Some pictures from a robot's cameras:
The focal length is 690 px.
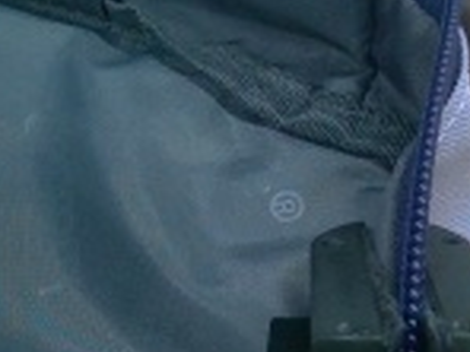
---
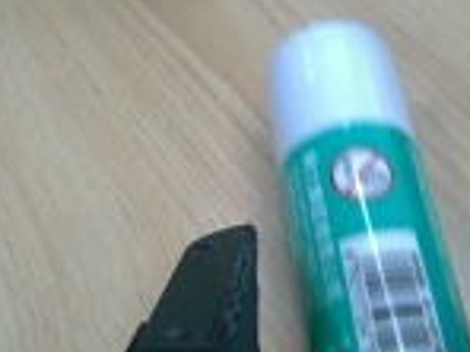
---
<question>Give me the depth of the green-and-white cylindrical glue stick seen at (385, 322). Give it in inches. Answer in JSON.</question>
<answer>{"answer_in": 4}</answer>
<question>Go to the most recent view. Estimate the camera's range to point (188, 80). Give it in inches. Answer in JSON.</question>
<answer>{"answer_in": 6}</answer>
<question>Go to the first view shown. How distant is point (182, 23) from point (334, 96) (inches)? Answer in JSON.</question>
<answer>{"answer_in": 2}</answer>
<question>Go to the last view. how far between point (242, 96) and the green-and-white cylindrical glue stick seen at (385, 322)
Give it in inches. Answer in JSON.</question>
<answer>{"answer_in": 3}</answer>
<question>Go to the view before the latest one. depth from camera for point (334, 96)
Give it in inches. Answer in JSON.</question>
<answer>{"answer_in": 6}</answer>
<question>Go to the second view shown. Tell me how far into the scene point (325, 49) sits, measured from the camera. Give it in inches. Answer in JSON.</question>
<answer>{"answer_in": 5}</answer>
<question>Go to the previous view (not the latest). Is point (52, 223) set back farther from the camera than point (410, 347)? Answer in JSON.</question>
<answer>{"answer": true}</answer>
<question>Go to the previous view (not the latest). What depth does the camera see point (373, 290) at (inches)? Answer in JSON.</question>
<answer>{"answer_in": 3}</answer>
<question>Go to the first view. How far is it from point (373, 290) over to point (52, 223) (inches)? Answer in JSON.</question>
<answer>{"answer_in": 3}</answer>
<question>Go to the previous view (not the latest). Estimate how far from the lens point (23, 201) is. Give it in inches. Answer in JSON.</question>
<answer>{"answer_in": 6}</answer>
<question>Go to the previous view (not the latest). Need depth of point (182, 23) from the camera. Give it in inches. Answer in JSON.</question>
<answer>{"answer_in": 7}</answer>
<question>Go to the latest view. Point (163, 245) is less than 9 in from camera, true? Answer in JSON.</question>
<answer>{"answer": true}</answer>
